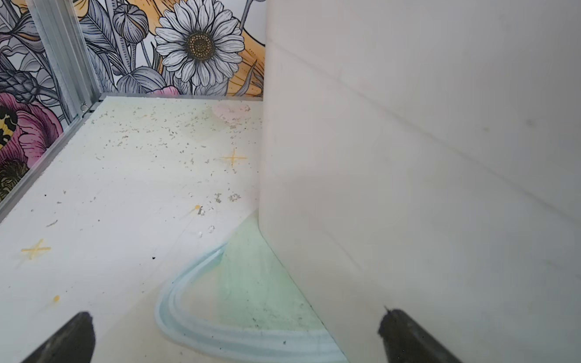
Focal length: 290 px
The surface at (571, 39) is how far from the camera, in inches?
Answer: 2.9 in.
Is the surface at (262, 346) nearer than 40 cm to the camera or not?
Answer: Yes.
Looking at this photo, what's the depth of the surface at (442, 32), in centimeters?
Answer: 9.3 cm.
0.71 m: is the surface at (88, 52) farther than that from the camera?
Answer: No.
